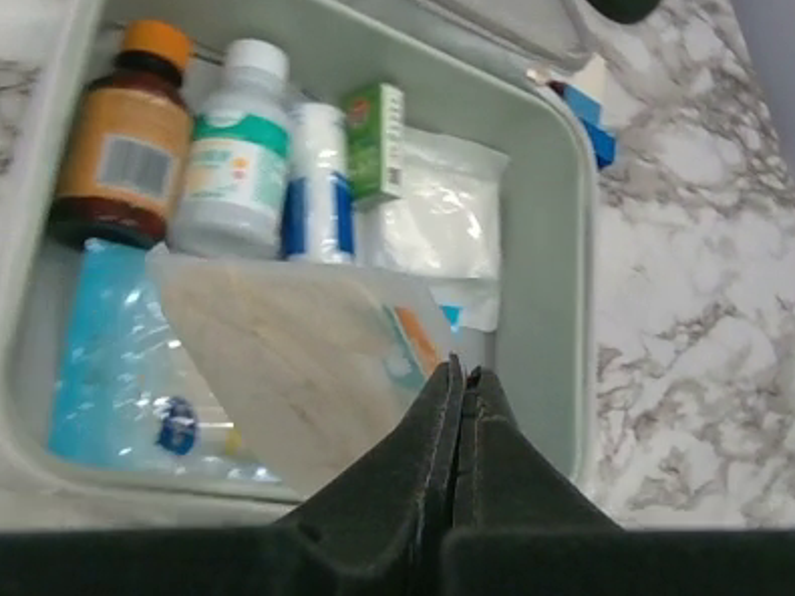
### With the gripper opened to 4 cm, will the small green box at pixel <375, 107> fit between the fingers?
yes

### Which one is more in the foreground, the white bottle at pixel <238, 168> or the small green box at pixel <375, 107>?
the white bottle

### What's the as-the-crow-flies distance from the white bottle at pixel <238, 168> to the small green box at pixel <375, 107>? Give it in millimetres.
86 mm

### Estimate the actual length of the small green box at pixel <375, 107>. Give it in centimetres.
5.9 cm

